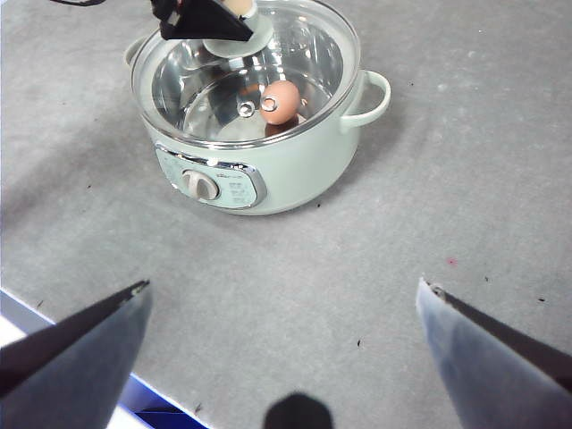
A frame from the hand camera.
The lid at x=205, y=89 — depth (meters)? 0.491 m
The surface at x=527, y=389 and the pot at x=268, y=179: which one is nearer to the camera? the surface at x=527, y=389
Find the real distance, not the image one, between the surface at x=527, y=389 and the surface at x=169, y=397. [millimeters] 369 mm
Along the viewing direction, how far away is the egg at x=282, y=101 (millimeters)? 431 mm
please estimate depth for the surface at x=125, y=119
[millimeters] 582 mm
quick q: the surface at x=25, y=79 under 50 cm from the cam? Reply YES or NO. NO
